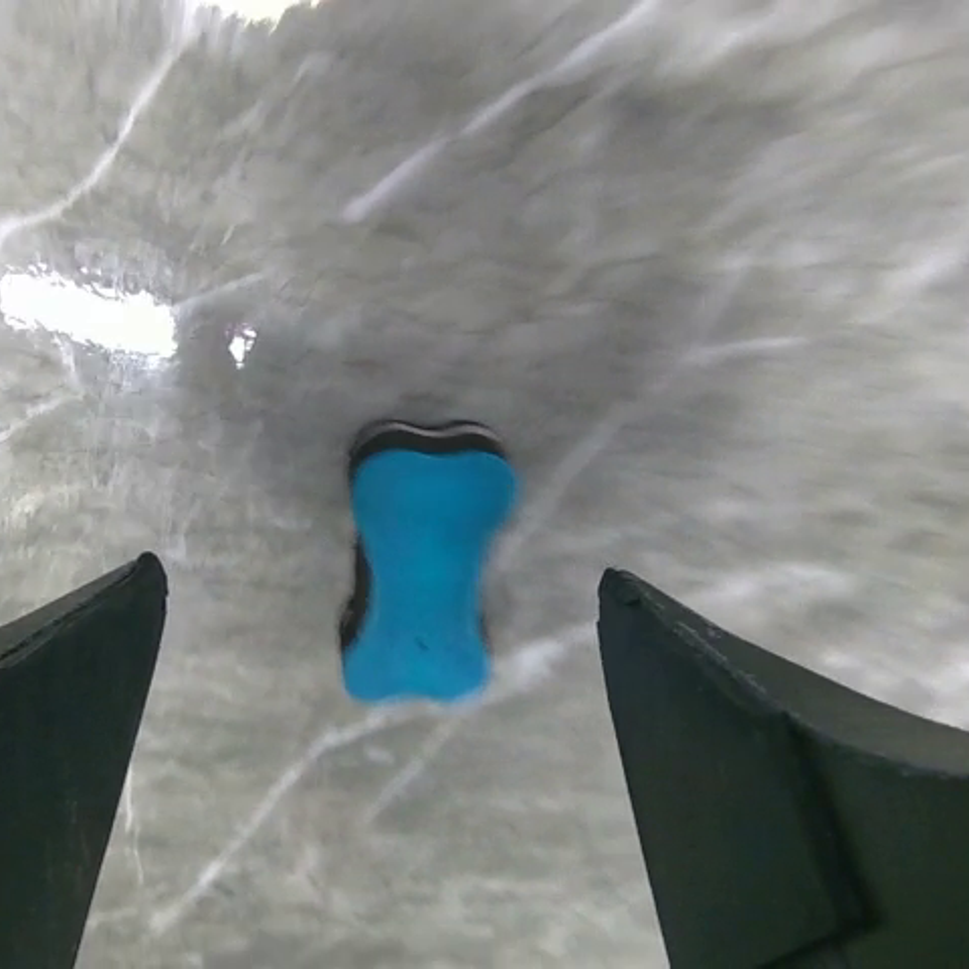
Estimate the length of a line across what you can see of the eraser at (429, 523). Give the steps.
Real span ≈ 7.1 cm
Opposite edges: (421, 698), (434, 425)
Apparent span = √((434 − 421)² + (698 − 425)²) = 273 px
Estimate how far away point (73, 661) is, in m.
0.111
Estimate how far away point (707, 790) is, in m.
0.094
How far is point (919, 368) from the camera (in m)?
0.190
